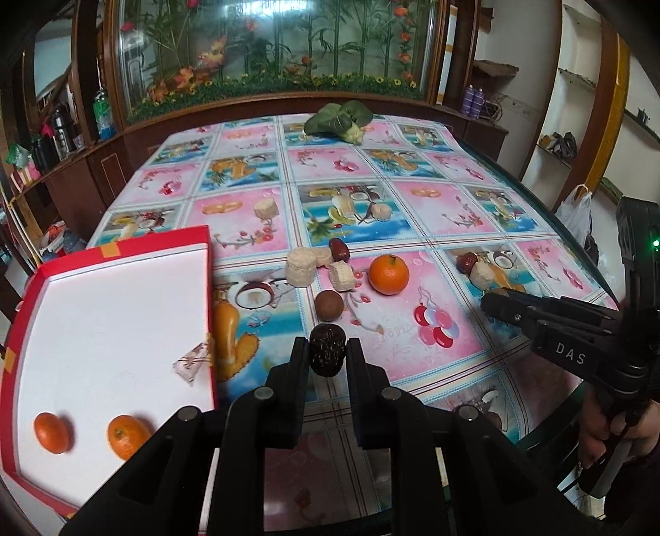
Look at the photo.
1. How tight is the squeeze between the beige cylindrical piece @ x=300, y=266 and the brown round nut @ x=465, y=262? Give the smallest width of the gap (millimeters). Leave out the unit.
148
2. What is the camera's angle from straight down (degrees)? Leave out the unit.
43
